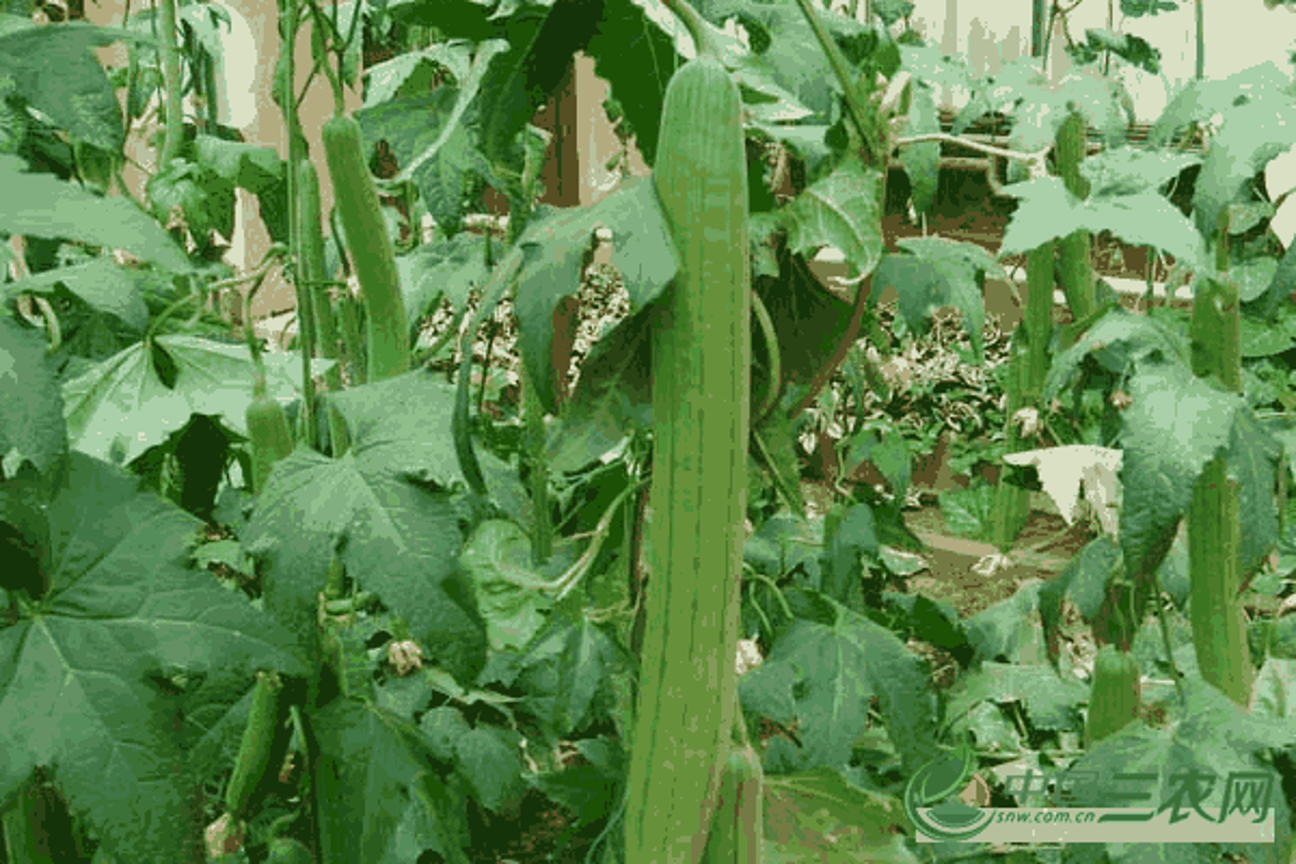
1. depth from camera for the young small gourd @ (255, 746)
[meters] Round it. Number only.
1.4
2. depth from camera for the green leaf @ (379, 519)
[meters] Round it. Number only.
1.2
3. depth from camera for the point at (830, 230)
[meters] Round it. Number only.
1.2
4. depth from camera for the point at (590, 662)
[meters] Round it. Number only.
1.5
